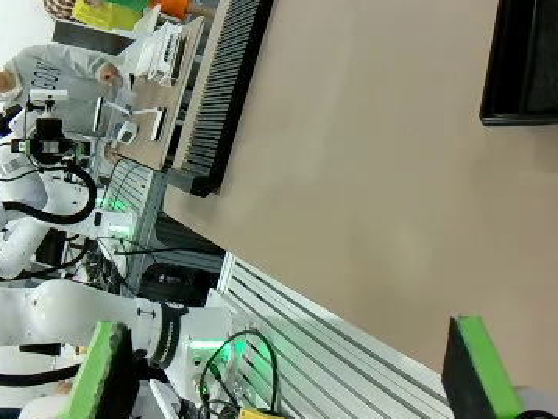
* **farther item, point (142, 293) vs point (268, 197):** point (142, 293)
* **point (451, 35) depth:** 48.1 cm
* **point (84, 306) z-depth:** 93.3 cm
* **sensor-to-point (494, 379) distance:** 10.9 cm
